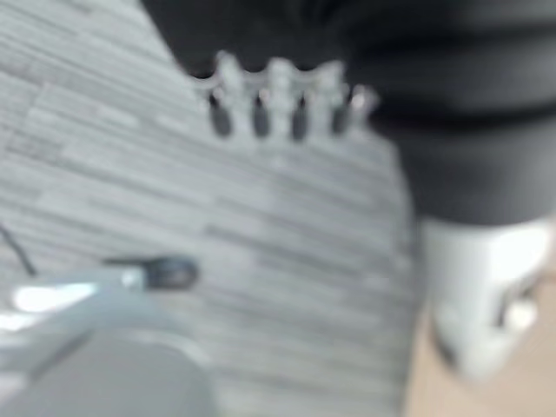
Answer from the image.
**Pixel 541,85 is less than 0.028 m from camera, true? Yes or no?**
no

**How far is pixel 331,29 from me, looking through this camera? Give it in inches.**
about 2.4 in

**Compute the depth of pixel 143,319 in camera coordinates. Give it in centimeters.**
about 22.8 cm

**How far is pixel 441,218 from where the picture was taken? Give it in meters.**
about 0.102 m

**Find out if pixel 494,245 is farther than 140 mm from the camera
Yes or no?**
no

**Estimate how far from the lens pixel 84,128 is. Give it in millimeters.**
about 494 mm

